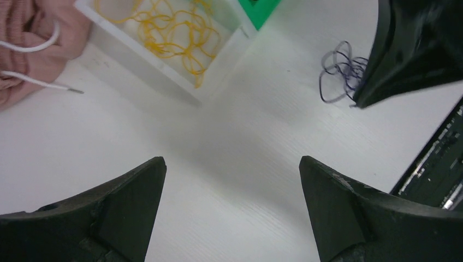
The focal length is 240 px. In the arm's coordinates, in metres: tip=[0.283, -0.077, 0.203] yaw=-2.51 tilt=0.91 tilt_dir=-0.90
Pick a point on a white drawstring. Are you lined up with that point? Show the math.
White drawstring: at (43, 46)
Spot straight below the gripper: (240, 148)
Gap right in the picture ≈ -0.245 m
Gap up in the picture ≈ 0.134 m
Picture right, in the arm's axes = (cos(yaw), sin(yaw)) = (cos(-2.51), sin(-2.51)) = (-0.807, -0.590)
Picture up, in the arm's axes = (-sin(yaw), cos(yaw)) = (0.590, -0.807)
Move = gap right × picture right + gap up × picture up = -0.245 × (-0.807, -0.590) + 0.134 × (0.590, -0.807) = (0.277, 0.036) m
Goal = tip + move = (0.283, -0.077) + (0.277, 0.036) = (0.560, -0.041) m
Distance to move = √(0.277² + 0.036²) = 0.279 m
Lined up (within 0.02 m)? 0.279 ≥ 0.02, so no
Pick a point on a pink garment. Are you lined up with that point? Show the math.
Pink garment: at (28, 16)
Spot straight below the gripper: (240, 148)
Gap right in the picture ≈ -0.284 m
Gap up in the picture ≈ 0.183 m
Picture right, in the arm's axes = (cos(yaw), sin(yaw)) = (cos(-2.51), sin(-2.51)) = (-0.807, -0.590)
Picture up, in the arm's axes = (-sin(yaw), cos(yaw)) = (0.590, -0.807)
Move = gap right × picture right + gap up × picture up = -0.284 × (-0.807, -0.590) + 0.183 × (0.590, -0.807) = (0.337, 0.020) m
Goal = tip + move = (0.283, -0.077) + (0.337, 0.020) = (0.620, -0.057) m
Distance to move = √(0.337² + 0.020²) = 0.338 m
Lined up (within 0.02 m)? 0.338 ≥ 0.02, so no
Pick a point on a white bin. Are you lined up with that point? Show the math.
White bin: at (233, 25)
Spot straight below the gripper: (240, 148)
Gap right in the picture ≈ -0.006 m
Gap up in the picture ≈ 0.167 m
Picture right, in the arm's axes = (cos(yaw), sin(yaw)) = (cos(-2.51), sin(-2.51)) = (-0.807, -0.590)
Picture up, in the arm's axes = (-sin(yaw), cos(yaw)) = (0.590, -0.807)
Move = gap right × picture right + gap up × picture up = -0.006 × (-0.807, -0.590) + 0.167 × (0.590, -0.807) = (0.103, -0.131) m
Goal = tip + move = (0.283, -0.077) + (0.103, -0.131) = (0.386, -0.208) m
Distance to move = √(0.103² + (-0.131)²) = 0.167 m
Lined up (within 0.02 m)? 0.167 ≥ 0.02, so no
